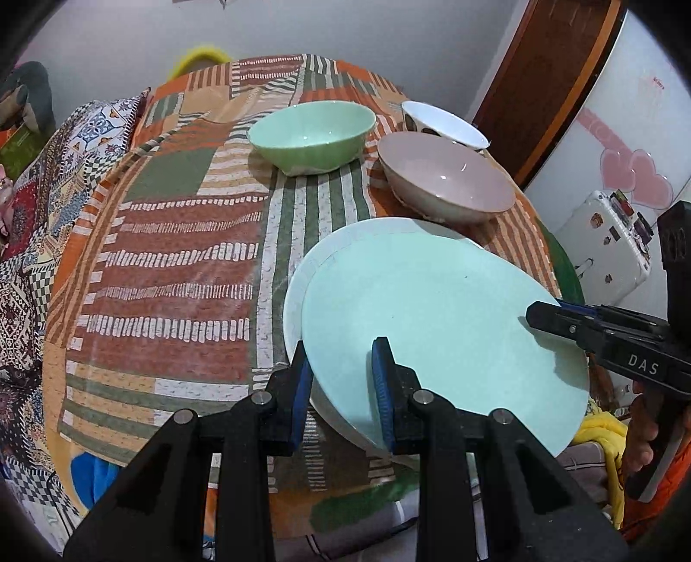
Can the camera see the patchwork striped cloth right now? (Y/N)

Y

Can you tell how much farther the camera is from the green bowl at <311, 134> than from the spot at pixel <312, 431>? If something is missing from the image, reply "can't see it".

Approx. 16.5 cm

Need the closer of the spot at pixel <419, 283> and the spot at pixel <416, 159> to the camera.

The spot at pixel <419, 283>

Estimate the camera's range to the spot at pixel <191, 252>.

Approx. 20.8 cm

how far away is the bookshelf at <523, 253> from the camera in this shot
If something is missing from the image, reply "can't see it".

can't see it

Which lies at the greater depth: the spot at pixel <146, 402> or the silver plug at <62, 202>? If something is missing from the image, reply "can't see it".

can't see it

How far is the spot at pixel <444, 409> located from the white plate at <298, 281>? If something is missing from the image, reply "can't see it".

Approx. 12.6 cm

